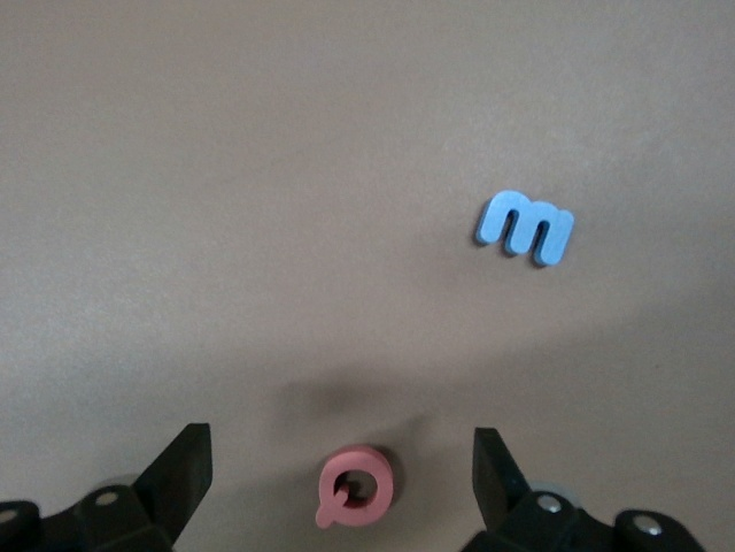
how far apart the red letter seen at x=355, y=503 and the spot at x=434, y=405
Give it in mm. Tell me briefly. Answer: 54 mm or so.
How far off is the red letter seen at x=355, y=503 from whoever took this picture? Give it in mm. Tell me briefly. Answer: About 192 mm from the camera.
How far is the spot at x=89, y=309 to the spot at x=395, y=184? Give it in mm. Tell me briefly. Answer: It's about 144 mm.
